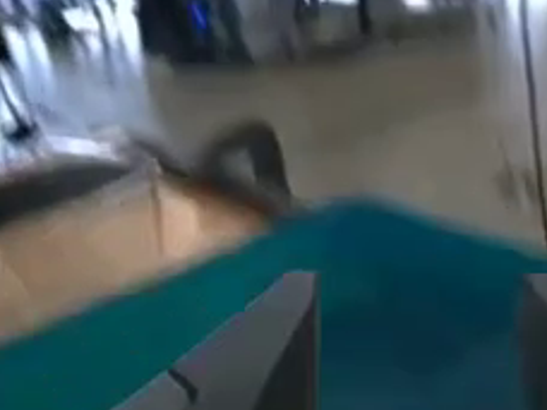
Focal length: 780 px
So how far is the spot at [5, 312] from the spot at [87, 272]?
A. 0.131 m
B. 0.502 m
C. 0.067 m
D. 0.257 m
C.
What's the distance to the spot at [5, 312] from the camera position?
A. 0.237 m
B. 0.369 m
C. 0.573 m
C.
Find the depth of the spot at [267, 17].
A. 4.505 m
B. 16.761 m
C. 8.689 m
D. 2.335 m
A.
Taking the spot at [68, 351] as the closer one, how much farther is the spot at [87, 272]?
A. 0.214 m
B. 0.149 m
A.
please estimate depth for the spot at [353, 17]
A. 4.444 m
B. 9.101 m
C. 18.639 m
A.
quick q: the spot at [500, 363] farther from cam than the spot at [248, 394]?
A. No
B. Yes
B.
